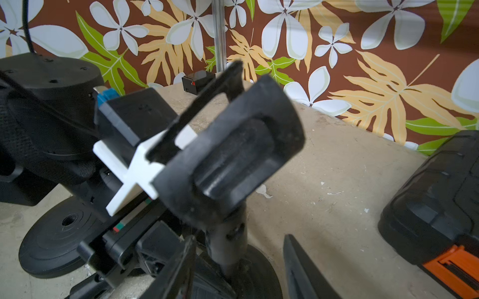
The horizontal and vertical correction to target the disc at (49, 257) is 9 inches to the left and 4 inches down.
